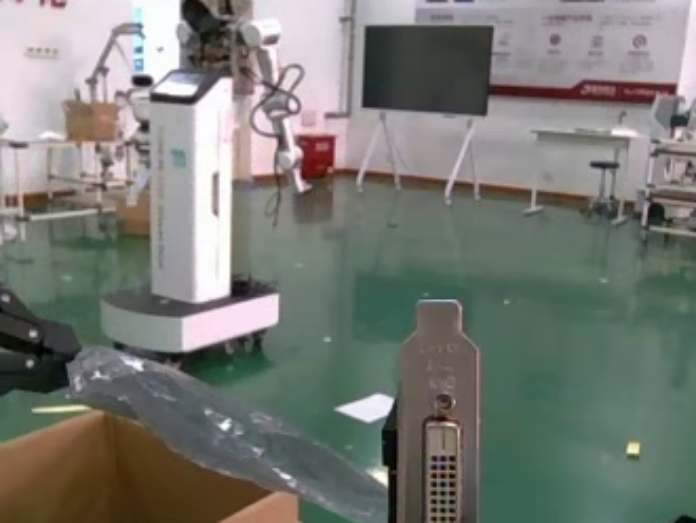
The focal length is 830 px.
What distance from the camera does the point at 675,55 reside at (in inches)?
254.21

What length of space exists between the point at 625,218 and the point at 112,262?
13.260ft

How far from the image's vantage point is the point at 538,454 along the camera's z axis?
2703mm

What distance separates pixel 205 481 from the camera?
2.354ft

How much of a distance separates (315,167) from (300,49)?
1.056 m

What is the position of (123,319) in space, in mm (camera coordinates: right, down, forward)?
(-902, 237, 3375)

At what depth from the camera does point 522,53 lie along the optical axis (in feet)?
22.984

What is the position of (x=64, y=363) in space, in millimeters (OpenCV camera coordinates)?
(-148, 54, 437)

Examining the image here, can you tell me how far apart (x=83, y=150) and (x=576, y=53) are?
395.1 cm

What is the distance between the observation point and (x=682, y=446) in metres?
2.779

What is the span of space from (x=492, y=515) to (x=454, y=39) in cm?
515.1

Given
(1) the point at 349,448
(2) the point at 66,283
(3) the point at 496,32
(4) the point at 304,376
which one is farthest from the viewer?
(3) the point at 496,32

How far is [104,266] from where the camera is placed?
4.954 m

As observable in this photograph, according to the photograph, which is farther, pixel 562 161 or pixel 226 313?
pixel 562 161

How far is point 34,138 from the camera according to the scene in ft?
19.017

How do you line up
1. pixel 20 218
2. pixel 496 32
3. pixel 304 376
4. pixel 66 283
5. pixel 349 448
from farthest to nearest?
1. pixel 496 32
2. pixel 20 218
3. pixel 66 283
4. pixel 304 376
5. pixel 349 448

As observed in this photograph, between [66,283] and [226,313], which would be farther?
[66,283]

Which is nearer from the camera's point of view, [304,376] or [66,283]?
[304,376]

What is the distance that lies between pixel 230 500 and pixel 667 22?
21.836 feet

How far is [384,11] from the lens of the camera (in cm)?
751.4

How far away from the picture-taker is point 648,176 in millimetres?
6387

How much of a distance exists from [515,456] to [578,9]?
5.075 metres

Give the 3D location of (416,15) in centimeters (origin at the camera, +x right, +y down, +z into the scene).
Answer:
(60.9, -214.9, 738.0)
